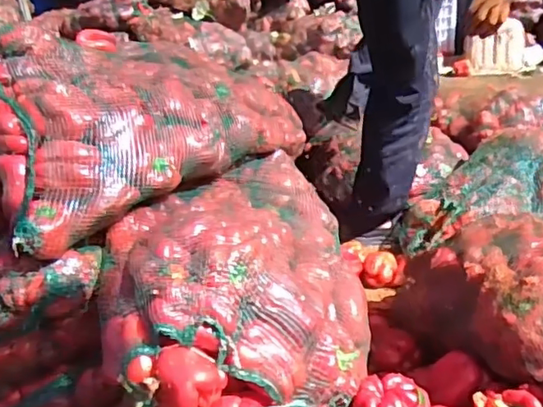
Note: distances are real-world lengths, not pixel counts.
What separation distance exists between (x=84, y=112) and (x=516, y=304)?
705 mm

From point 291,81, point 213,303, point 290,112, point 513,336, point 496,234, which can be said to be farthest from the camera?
point 291,81

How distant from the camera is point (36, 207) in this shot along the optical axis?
32.97 inches

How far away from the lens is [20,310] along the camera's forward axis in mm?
837

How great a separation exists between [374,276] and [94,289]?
826 mm

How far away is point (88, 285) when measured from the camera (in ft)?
2.841

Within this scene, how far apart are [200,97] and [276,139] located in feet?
0.671

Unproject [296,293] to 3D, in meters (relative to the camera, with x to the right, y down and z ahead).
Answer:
(0.034, 0.122, 0.766)

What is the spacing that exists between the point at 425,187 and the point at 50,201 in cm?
123.4

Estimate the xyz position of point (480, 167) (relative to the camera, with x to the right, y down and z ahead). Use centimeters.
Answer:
(61.3, -10.5, 168.7)

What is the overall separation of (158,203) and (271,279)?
13.58 inches

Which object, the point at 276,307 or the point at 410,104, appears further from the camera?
the point at 410,104

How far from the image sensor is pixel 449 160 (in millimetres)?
1913

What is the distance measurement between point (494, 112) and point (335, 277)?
160.0cm

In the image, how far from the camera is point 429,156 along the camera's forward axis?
1.871m

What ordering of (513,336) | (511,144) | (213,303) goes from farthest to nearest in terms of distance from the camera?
(511,144) > (513,336) > (213,303)

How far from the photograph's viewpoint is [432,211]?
162.7 centimetres

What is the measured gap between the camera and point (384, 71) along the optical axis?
1.517 metres

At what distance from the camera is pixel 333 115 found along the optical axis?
6.182ft

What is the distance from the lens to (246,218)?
0.909 m

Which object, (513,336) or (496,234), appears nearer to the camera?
(513,336)

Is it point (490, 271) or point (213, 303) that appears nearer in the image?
point (213, 303)

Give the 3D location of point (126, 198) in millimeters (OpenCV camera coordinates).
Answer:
(-231, -7, 886)
